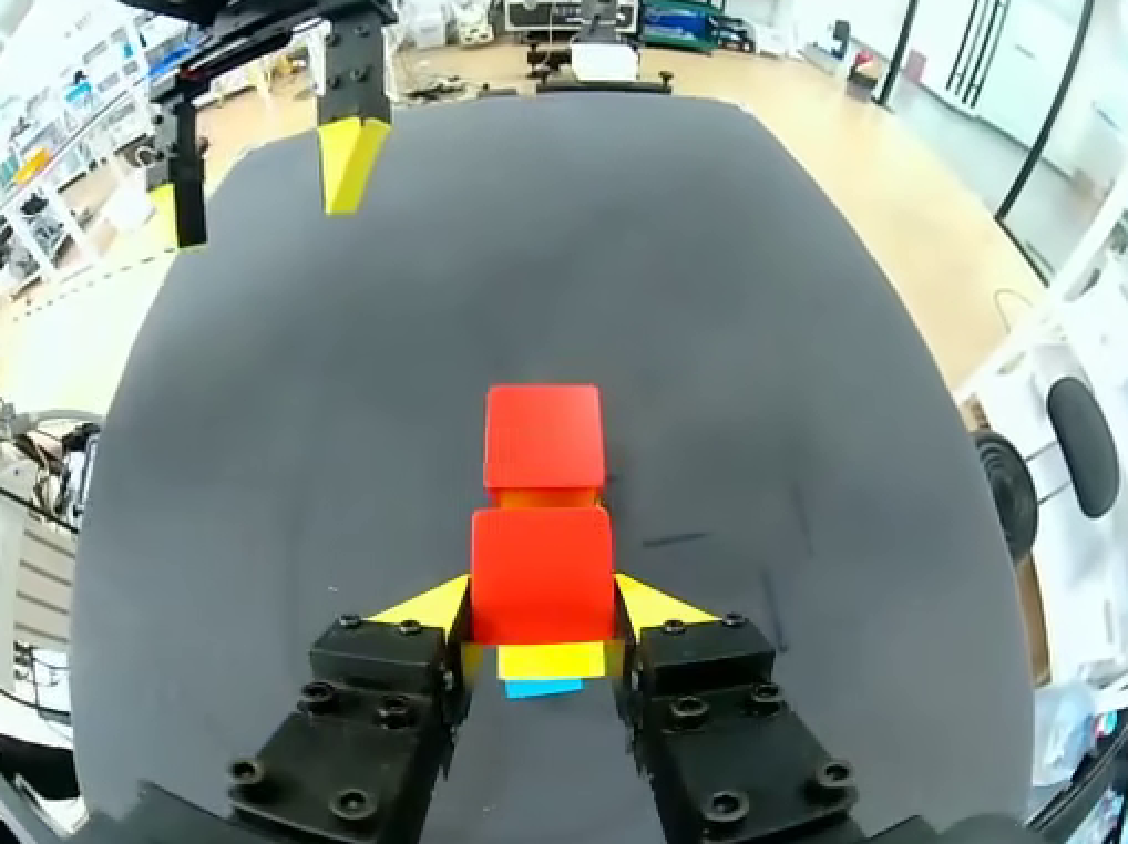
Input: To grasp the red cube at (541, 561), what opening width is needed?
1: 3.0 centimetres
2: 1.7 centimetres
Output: 1
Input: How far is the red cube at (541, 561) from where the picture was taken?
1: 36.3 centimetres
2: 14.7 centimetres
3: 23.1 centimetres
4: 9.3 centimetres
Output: 4
